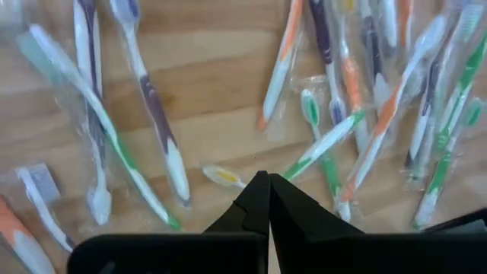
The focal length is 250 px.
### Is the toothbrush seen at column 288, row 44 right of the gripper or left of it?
Right, that's it.

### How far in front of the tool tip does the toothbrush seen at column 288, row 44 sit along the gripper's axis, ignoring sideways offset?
About 0.109 m.

